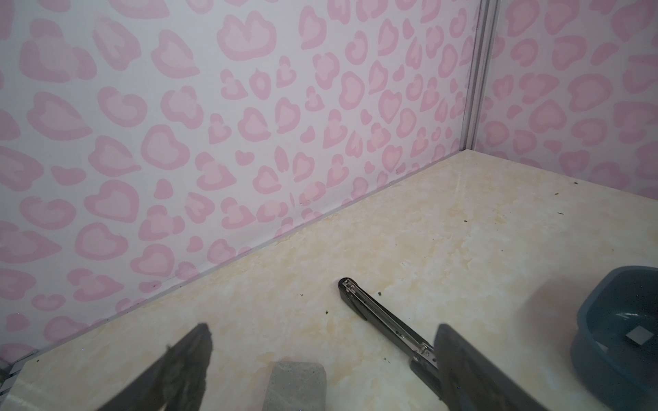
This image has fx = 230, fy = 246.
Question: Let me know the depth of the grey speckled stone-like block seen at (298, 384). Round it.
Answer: Roughly 0.27 metres.

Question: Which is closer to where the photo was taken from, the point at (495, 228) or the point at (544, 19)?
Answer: The point at (495, 228).

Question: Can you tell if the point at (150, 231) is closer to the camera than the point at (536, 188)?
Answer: Yes.

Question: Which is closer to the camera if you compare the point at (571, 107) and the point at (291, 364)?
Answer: The point at (291, 364).

